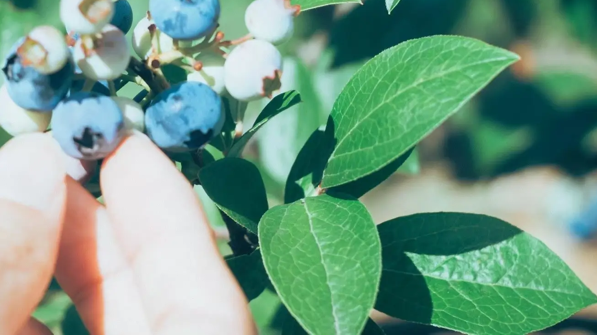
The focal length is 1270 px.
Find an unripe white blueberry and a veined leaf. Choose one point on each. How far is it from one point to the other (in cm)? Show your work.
Unripe white blueberry: at (253, 71), depth ≈ 22.7 cm
Veined leaf: at (405, 99), depth ≈ 21.7 cm
Difference across the image ≈ 2.6 cm
Depth difference = 22.7 − 21.7 = 1.0 cm
Straight-line distance = √(difference across the image² + depth difference²) = √(2.6² + 1.0²) = 2.8 cm
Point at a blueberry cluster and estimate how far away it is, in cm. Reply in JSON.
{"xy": [157, 40], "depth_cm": 23.7}
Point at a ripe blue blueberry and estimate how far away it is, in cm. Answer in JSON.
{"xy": [184, 116], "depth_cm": 21.9}
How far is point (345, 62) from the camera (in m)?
0.336
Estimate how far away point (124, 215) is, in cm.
22.4
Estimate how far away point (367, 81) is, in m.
0.230
